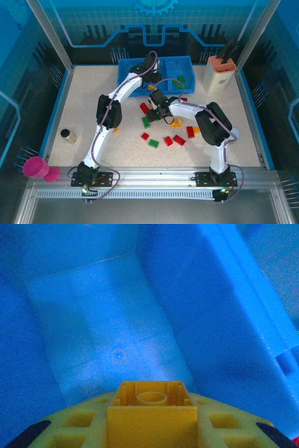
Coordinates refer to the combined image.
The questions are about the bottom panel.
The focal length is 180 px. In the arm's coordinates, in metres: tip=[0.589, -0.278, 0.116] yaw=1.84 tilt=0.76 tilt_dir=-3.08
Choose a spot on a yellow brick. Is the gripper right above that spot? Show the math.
Yellow brick: pixel (152, 413)
Spot straight below the gripper: (151, 402)
Offset right in the image ~ -0.005 m
Offset up in the image ~ -0.001 m
Image right, in the arm's axes = (cos(yaw), sin(yaw)) = (cos(1.84), sin(1.84)) = (-0.266, 0.964)
Image up, in the arm's axes = (-sin(yaw), cos(yaw)) = (-0.964, -0.266)
Move = offset right * image right + offset up * image up = -0.005 * (-0.266, 0.964) + (-0.001) * (-0.964, -0.266) = (0.002, -0.005) m
New position = tip + move = (0.589, -0.278) + (0.002, -0.005) = (0.591, -0.283) m
Length of the move = sqrt(0.002**2 + (-0.005)**2) = 0.005 m
Lined up (within 0.02 m)? 0.005 < 0.02, so yes
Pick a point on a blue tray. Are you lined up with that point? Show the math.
Blue tray: pixel (94, 317)
Spot straight below the gripper: (151, 402)
Offset right in the image ~ -0.045 m
Offset up in the image ~ 0.078 m
Image right, in the arm's axes = (cos(yaw), sin(yaw)) = (cos(1.84), sin(1.84)) = (-0.266, 0.964)
Image up, in the arm's axes = (-sin(yaw), cos(yaw)) = (-0.964, -0.266)
Move = offset right * image right + offset up * image up = -0.045 * (-0.266, 0.964) + 0.078 * (-0.964, -0.266) = (-0.063, -0.064) m
New position = tip + move = (0.589, -0.278) + (-0.063, -0.064) = (0.526, -0.342) m
Length of the move = sqrt((-0.063)**2 + (-0.064)**2) = 0.090 m
Lined up (within 0.02 m)? 0.090 >= 0.02, so no
